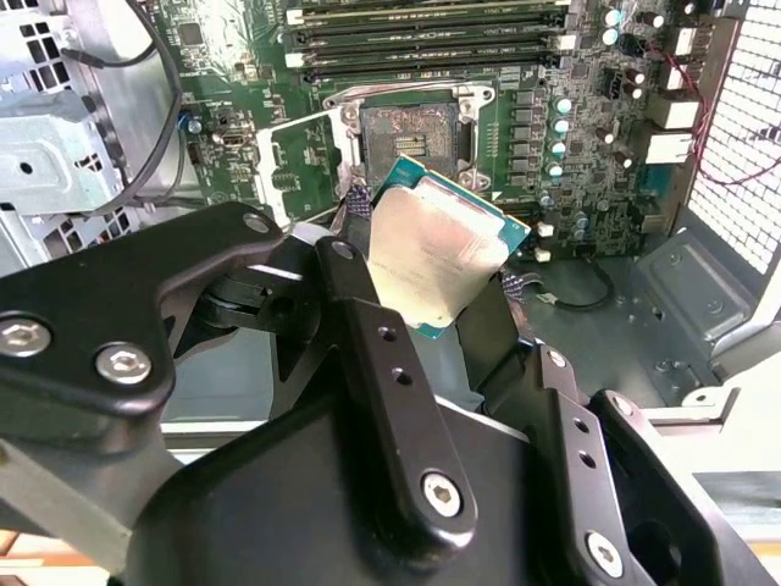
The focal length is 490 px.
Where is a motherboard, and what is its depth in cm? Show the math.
Location: (546, 106)
Edges: (183, 130), (691, 130)
Apparent span = 691 − 183 = 508 px
Real span ≈ 30.2 cm
Depth = focal length × real span ÷ apparent span = 490 × 30.2 ÷ 508 = 29.1 cm
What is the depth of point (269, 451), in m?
0.06
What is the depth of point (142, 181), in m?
0.26
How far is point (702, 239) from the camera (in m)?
0.27
